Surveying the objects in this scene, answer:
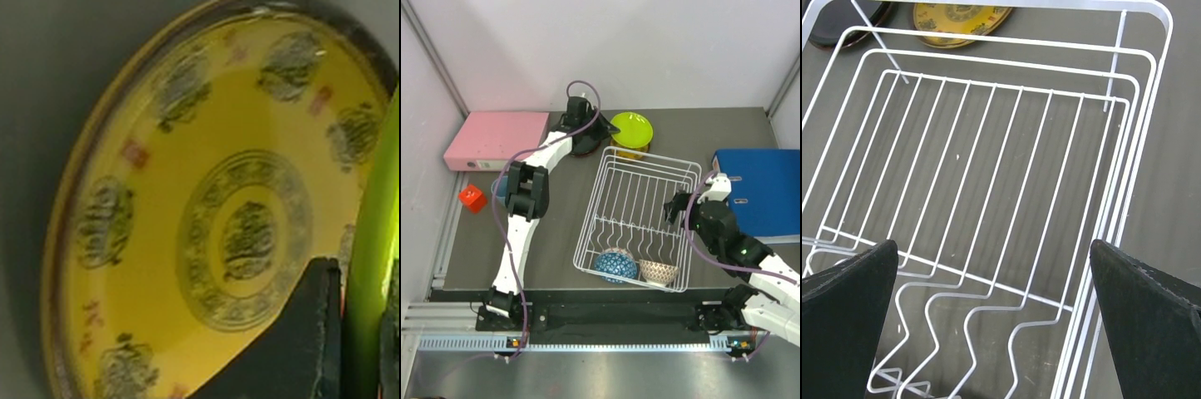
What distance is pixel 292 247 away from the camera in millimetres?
235

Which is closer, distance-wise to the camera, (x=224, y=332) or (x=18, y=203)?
(x=18, y=203)

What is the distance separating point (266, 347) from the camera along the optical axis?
0.098 meters

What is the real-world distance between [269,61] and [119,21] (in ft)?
0.158

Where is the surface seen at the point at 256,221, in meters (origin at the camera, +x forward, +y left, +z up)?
(0.224, -0.018, -0.006)

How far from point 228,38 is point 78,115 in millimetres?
45

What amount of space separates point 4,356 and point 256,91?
0.096 meters

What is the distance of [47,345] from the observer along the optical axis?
17.3 cm

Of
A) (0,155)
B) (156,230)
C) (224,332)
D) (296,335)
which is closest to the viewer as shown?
(296,335)

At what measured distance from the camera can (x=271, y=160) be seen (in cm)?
22.4

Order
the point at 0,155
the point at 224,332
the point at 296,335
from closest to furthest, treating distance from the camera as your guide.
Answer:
the point at 296,335 → the point at 0,155 → the point at 224,332

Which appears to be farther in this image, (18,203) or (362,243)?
(18,203)

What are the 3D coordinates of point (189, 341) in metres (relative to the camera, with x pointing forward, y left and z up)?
(0.211, 0.002, -0.040)

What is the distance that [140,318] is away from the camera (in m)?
0.199

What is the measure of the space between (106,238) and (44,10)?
2.16 inches

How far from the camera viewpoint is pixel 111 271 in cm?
19.1

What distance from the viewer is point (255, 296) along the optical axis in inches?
8.93

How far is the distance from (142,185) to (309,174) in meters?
0.065

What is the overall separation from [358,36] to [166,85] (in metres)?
0.070

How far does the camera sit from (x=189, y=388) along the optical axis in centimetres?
21.3

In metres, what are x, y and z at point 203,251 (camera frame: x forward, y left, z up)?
(0.211, -0.002, -0.014)

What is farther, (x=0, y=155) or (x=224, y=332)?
(x=224, y=332)

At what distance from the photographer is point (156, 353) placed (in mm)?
204
